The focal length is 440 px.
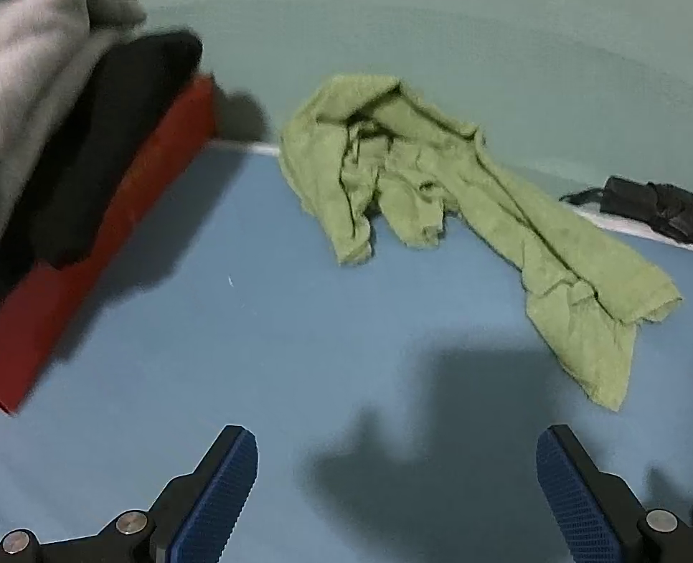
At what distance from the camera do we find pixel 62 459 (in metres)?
0.239

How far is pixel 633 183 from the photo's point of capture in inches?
14.11

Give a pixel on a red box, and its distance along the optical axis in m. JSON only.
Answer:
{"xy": [64, 282], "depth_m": 0.296}

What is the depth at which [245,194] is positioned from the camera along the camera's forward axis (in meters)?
0.409

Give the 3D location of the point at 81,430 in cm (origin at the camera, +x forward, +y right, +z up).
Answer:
(25.4, -18.7, -9.8)

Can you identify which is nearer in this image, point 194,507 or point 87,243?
point 194,507

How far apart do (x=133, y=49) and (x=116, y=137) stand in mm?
78

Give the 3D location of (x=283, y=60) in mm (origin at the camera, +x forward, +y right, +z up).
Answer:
(367, -62, 202)

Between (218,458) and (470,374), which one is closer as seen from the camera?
(218,458)

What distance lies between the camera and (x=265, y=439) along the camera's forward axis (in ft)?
0.859

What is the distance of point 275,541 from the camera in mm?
218

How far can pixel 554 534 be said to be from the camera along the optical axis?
21.6 centimetres

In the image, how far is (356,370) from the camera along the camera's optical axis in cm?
30.0

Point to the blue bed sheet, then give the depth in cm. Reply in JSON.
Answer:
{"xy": [272, 396], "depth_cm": 28.2}

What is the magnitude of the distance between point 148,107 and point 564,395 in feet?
1.185

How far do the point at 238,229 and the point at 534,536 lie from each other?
0.329 m

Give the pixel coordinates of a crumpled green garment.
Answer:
[458,210]

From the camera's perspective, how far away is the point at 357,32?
13.25 inches

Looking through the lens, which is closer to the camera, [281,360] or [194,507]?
[194,507]

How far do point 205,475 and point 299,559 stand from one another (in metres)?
0.168
